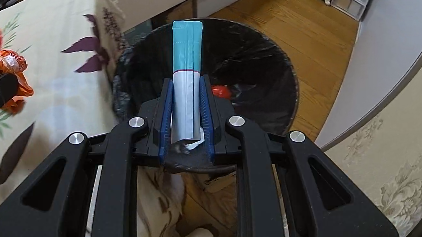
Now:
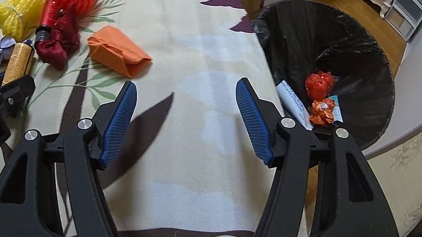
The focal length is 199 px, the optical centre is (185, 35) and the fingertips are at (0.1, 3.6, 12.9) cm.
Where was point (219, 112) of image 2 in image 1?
[58, 135]
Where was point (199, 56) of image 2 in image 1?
[51, 95]
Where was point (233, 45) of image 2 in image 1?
[74, 85]
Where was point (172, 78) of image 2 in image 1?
[35, 112]
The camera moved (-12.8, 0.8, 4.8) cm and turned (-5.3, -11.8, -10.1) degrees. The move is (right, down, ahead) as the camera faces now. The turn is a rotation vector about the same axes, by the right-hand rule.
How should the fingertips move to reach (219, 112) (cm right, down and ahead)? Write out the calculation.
In image 1: (58, 135)
Lens distortion: too large to triangulate
Depth: about 12.8 cm
Right of the camera: about 2.3 cm
Down from the camera: about 5.3 cm
From the fingertips = (right, down, depth) - fingertips = (2.3, 5.3, 12.8) - (0.1, 3.6, 12.9) = (2.2, 1.7, -0.1) cm
Would closing now pinch that exact spot? maybe
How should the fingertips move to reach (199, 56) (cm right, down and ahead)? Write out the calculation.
In image 1: (51, 95)
Lens distortion: too large to triangulate
Depth: about 16.0 cm
Right of the camera = (x - centre x) * depth / focal length = (199 - 185) * 16.0 / 199 = 1.1 cm
Down from the camera = (y - centre y) * depth / focal length = (56 - 35) * 16.0 / 199 = 1.7 cm
From the fingertips = (right, down, depth) - fingertips = (1.1, 1.7, 16.0) - (0.1, 3.6, 12.9) = (1.0, -1.9, 3.1) cm
Would closing now pinch that exact spot? no
